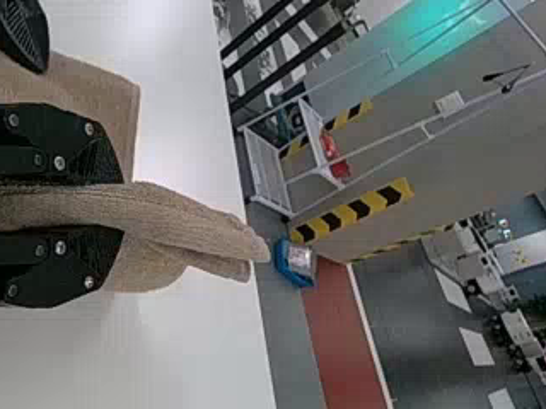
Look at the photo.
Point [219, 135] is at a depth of 0.6 m.
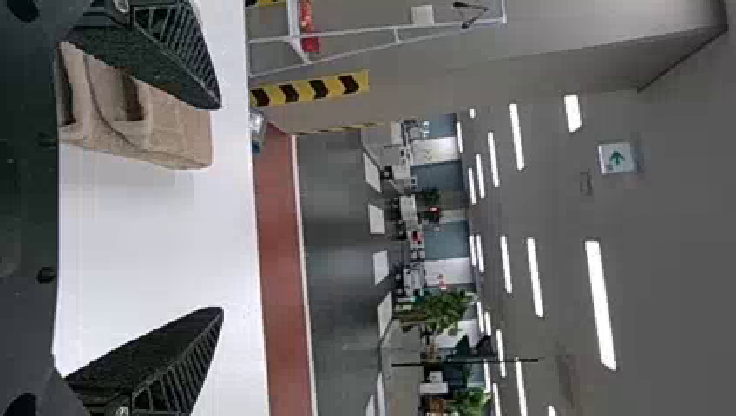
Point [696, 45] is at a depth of 2.1 m.
